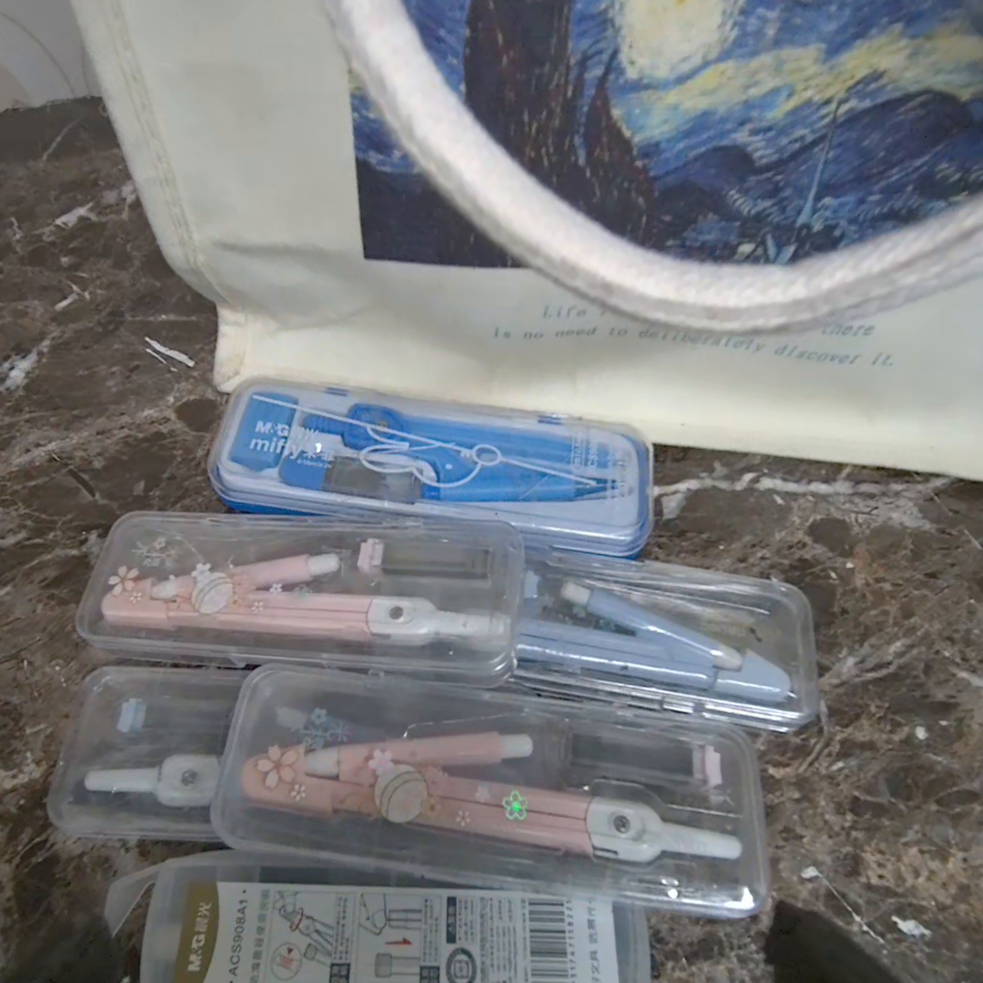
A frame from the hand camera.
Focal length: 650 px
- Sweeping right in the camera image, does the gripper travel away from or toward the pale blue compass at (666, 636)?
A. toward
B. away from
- A
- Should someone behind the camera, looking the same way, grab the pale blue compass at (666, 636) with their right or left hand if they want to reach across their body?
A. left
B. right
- A
